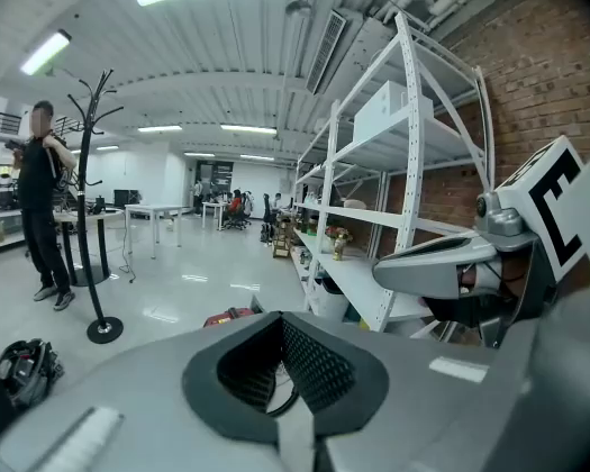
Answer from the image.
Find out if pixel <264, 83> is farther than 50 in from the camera Yes
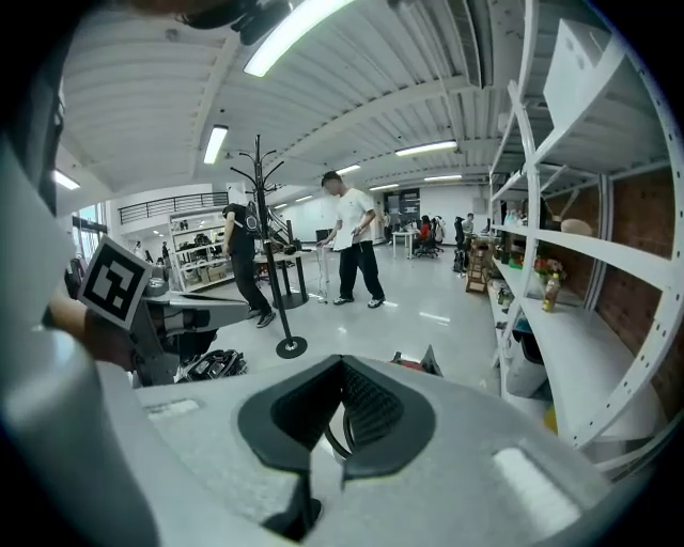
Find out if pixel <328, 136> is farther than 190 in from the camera No
